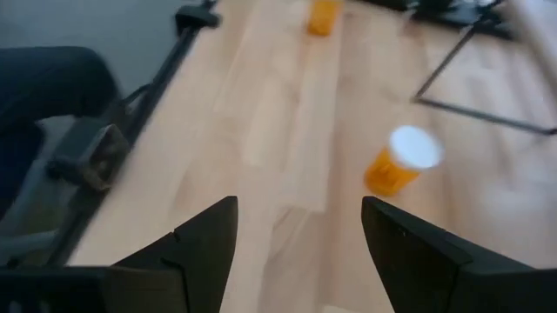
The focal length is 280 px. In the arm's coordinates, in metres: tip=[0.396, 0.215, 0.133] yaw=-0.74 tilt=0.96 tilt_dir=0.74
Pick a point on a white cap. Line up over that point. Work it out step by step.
White cap: pixel (416, 150)
Spot straight below the gripper: (264, 279)
Gap right in the picture ≈ 0.121 m
Gap up in the picture ≈ 0.094 m
Picture right, in the arm's axes = (cos(yaw), sin(yaw)) = (cos(-0.74), sin(-0.74)) = (0.738, -0.674)
Picture up, in the arm's axes = (-sin(yaw), cos(yaw)) = (0.674, 0.738)
Move = gap right × picture right + gap up × picture up = 0.121 × (0.738, -0.674) + 0.094 × (0.674, 0.738) = (0.153, -0.012) m
Goal = tip + move = (0.396, 0.215) + (0.153, -0.012) = (0.549, 0.203) m
Distance to move = √(0.153² + (-0.012)²) = 0.153 m
Lined up before the move (within 0.02 m)? 0.153 ≥ 0.02, so no
